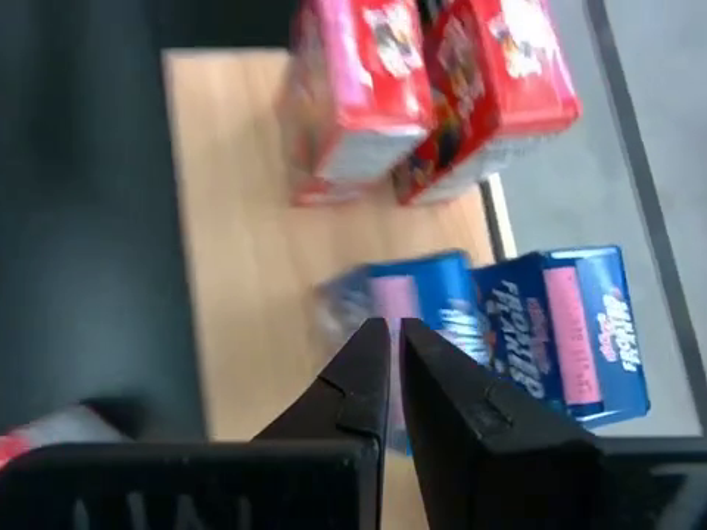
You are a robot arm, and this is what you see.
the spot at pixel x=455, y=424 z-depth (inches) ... 2.6
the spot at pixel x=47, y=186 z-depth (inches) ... 12.1
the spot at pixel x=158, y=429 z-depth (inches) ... 11.9
